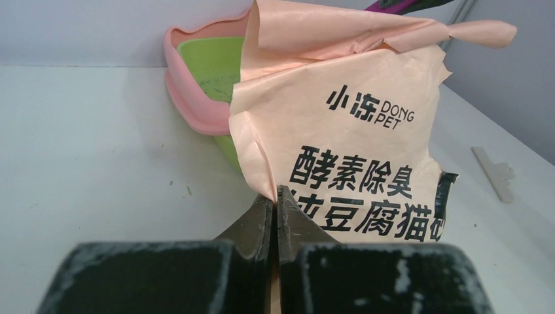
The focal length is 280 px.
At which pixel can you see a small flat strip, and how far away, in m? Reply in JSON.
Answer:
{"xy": [494, 171], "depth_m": 0.555}

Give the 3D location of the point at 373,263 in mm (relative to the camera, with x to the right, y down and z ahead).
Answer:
(11, 12, 32)

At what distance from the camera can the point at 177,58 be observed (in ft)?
1.443

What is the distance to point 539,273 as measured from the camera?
399 millimetres

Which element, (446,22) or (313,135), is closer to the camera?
(313,135)

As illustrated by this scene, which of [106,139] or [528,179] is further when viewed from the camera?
[528,179]

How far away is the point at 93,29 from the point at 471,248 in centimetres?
74.2

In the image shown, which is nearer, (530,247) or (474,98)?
(530,247)

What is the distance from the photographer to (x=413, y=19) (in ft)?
0.437

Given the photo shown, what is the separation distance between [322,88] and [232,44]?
20.45 inches

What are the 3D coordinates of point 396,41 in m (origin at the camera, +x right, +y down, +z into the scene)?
(0.057, -0.056, 0.135)

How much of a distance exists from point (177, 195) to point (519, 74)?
85.5 centimetres

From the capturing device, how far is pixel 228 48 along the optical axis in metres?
0.589

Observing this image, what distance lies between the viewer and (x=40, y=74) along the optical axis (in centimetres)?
50.1

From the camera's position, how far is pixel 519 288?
374mm

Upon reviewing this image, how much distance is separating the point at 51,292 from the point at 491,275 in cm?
49.4

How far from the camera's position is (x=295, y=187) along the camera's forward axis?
143mm

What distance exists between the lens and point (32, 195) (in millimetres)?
336
